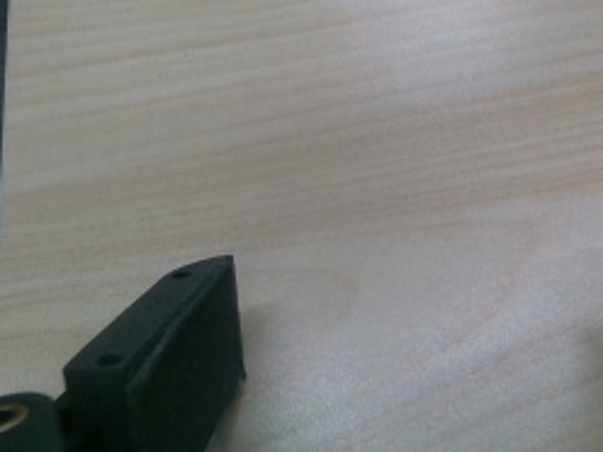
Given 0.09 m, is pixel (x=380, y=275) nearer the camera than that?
No.

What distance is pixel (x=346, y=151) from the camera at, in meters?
Close to 0.128 m.

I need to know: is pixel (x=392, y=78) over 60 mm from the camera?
Yes.

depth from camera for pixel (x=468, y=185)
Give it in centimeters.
Looks like 12.0 cm.

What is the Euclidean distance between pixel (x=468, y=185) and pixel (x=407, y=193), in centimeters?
approx 1.4 cm

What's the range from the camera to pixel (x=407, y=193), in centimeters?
The camera is 12.0 cm from pixel (x=407, y=193).

